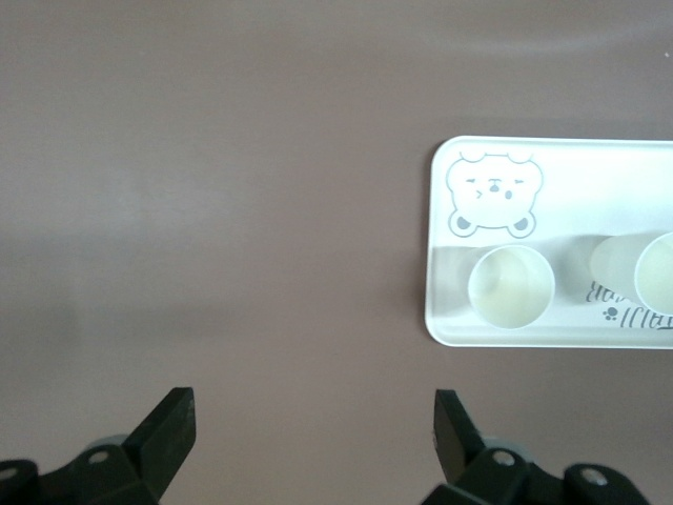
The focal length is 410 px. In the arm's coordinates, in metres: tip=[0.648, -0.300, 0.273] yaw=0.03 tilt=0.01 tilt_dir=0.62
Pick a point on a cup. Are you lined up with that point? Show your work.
Cup: pixel (632, 265)
Spot straight below the gripper: (327, 294)
Error right in the picture ≈ 0.275 m
Error up in the picture ≈ 0.033 m
Picture right, in the arm's axes = (cos(yaw), sin(yaw)) = (cos(0.03), sin(0.03)) = (1.000, 0.030)
Picture up, in the arm's axes = (-sin(yaw), cos(yaw)) = (-0.030, 1.000)
Move = error right × picture right + error up × picture up = 0.275 × (1.000, 0.030) + 0.033 × (-0.030, 1.000) = (0.274, 0.041) m
New position = tip + move = (0.648, -0.300) + (0.274, 0.041) = (0.922, -0.259) m
Length of the move = √(0.274² + 0.041²) = 0.277 m
Lined up (within 0.02 m)? 0.277 ≥ 0.02, so no
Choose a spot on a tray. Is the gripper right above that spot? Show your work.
Tray: pixel (569, 194)
Spot straight below the gripper: (327, 294)
Error right in the picture ≈ 0.259 m
Error up in the picture ≈ 0.102 m
Picture right, in the arm's axes = (cos(yaw), sin(yaw)) = (cos(0.03), sin(0.03)) = (1.000, 0.030)
Picture up, in the arm's axes = (-sin(yaw), cos(yaw)) = (-0.030, 1.000)
Move = error right × picture right + error up × picture up = 0.259 × (1.000, 0.030) + 0.102 × (-0.030, 1.000) = (0.256, 0.110) m
New position = tip + move = (0.648, -0.300) + (0.256, 0.110) = (0.904, -0.190) m
Length of the move = √(0.256² + 0.110²) = 0.279 m
Lined up (within 0.02 m)? 0.279 ≥ 0.02, so no
